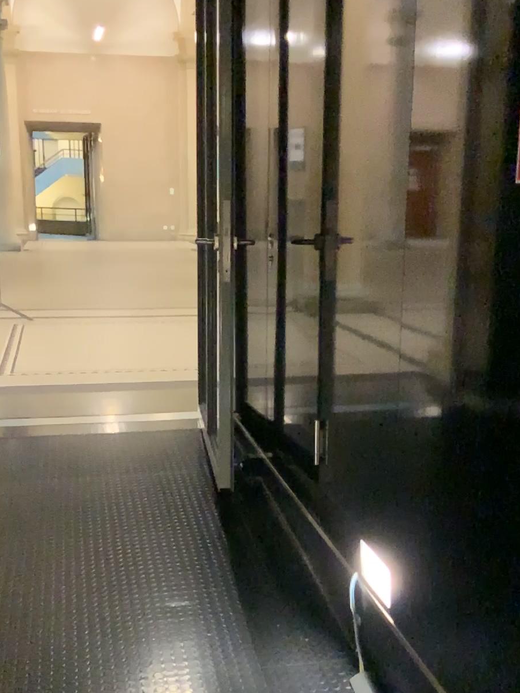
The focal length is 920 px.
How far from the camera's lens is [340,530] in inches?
117

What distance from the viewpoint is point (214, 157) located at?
167 inches

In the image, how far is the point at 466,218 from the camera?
79.3 inches

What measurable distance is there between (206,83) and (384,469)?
231 centimetres

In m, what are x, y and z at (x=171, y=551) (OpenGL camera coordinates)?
(-0.34, -0.79, -3.51)

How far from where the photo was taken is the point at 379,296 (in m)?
2.48

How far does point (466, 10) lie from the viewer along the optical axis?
6.41ft

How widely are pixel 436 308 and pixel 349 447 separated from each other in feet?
2.57

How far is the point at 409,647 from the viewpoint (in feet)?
7.96

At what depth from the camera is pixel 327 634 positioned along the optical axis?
114 inches

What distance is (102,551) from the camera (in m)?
3.48

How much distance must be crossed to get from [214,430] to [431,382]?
7.46ft

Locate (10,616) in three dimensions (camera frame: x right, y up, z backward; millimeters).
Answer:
(-808, -878, -2946)

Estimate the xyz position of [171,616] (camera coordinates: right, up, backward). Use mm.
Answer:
(-290, -887, -2980)

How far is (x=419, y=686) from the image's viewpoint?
2.37 m
